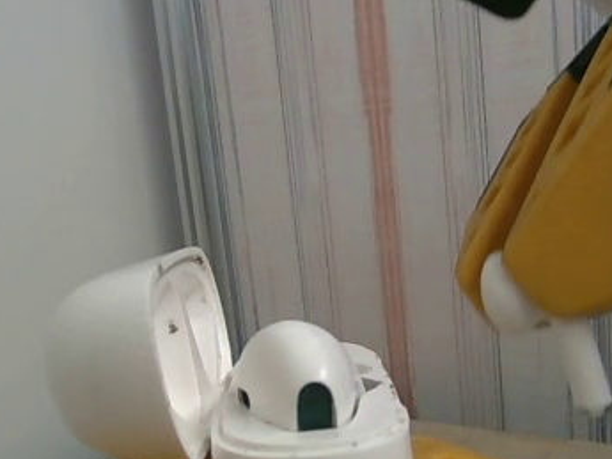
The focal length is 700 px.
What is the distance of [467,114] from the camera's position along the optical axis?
2.433 feet

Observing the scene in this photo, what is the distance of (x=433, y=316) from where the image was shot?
2.644ft

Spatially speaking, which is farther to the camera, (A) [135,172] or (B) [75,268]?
(A) [135,172]

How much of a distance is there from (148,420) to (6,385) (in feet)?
2.42

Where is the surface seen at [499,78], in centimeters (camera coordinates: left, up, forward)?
(-20.1, 15.7, 71.9)

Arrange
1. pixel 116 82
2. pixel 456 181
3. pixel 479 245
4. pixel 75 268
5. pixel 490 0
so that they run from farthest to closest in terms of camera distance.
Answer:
pixel 116 82, pixel 75 268, pixel 456 181, pixel 490 0, pixel 479 245

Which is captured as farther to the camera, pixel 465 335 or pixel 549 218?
pixel 465 335

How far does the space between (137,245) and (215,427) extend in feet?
2.82

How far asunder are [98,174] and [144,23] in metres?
0.22

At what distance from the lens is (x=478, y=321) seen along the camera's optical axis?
30.86 inches

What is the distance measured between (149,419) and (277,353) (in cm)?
1.4

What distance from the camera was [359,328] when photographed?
0.85 metres

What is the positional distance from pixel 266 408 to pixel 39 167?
0.76 m

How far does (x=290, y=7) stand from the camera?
808mm

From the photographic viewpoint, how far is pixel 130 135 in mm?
892

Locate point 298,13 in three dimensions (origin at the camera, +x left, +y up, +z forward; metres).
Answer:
(0.008, 0.251, 0.805)

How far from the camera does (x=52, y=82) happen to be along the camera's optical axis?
78.0 centimetres

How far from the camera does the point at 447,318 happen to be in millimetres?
799

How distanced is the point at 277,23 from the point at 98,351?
791mm

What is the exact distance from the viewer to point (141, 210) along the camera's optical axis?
2.986 feet

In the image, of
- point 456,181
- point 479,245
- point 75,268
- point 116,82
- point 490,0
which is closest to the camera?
point 479,245

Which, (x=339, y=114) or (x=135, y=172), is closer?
(x=339, y=114)

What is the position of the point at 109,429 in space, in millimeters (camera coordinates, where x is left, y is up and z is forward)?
(21, -21, 73)
